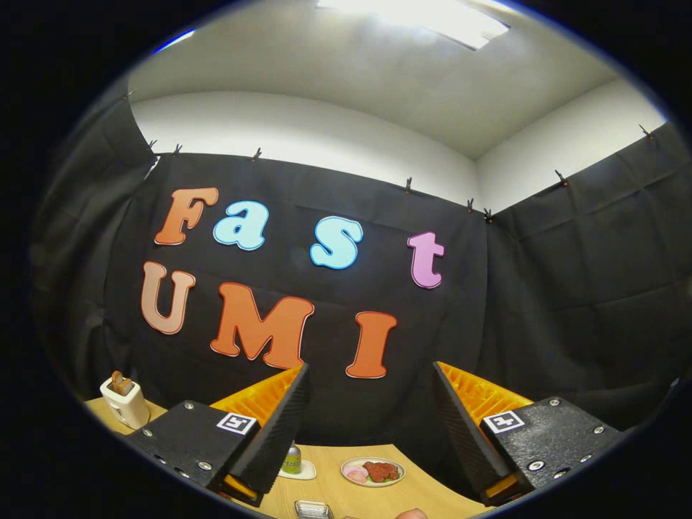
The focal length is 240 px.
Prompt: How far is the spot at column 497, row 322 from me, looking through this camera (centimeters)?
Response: 76.3 centimeters

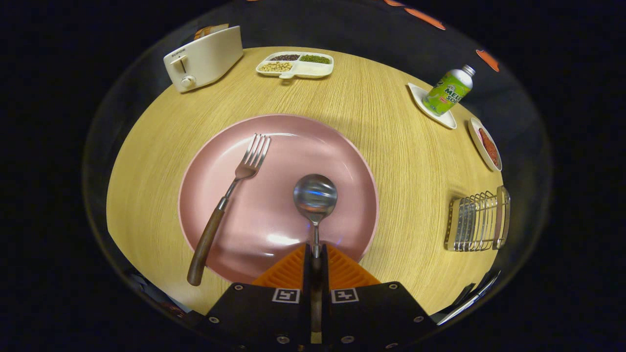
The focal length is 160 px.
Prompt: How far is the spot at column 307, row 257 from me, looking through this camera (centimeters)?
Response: 11.6 centimeters

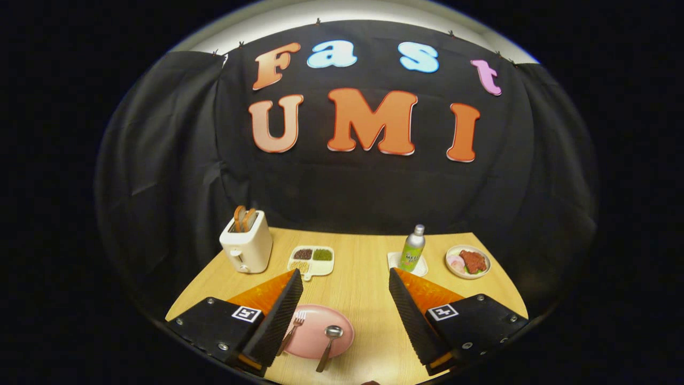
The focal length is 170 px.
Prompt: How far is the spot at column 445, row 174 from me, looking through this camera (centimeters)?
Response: 68.7 centimeters

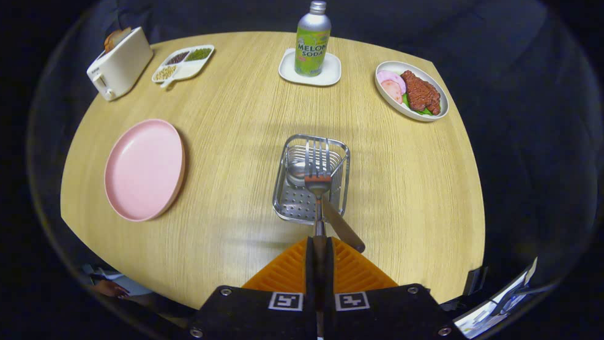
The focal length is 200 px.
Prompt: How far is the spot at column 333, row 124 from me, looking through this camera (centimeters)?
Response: 35.2 centimeters

